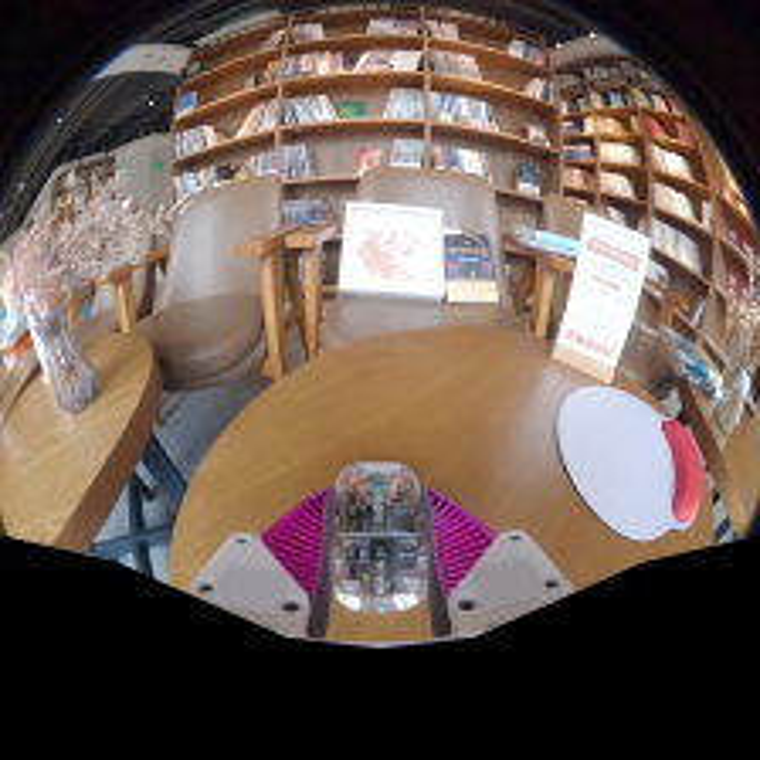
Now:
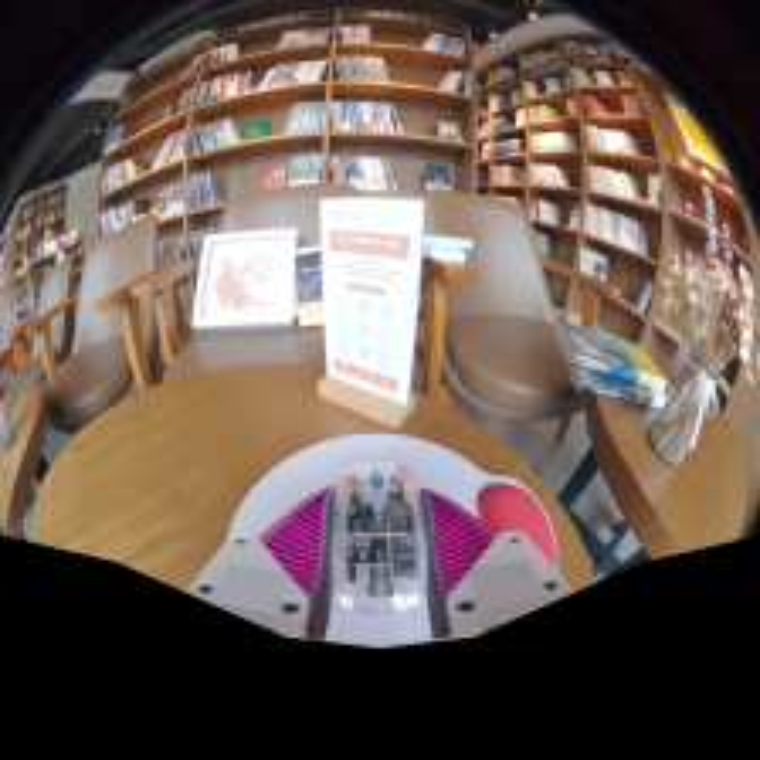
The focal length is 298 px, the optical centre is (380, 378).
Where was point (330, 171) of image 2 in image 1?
[433, 158]
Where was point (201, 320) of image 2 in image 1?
[347, 284]
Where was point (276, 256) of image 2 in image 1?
[422, 232]
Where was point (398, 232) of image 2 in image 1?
[635, 253]
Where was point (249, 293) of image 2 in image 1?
[396, 263]
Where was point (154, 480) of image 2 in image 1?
[456, 419]
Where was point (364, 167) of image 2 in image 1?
[463, 159]
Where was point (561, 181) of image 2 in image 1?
[629, 192]
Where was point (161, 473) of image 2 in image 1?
[460, 412]
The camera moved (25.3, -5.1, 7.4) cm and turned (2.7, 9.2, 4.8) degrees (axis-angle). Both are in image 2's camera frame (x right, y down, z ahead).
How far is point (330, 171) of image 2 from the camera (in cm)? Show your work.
In image 1: (433, 158)
Lens distortion: too large to triangulate
Depth by eye ≈ 136.7 cm
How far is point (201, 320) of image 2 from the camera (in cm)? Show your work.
In image 1: (347, 284)
Lens distortion: too large to triangulate
Depth by eye ≈ 70.7 cm
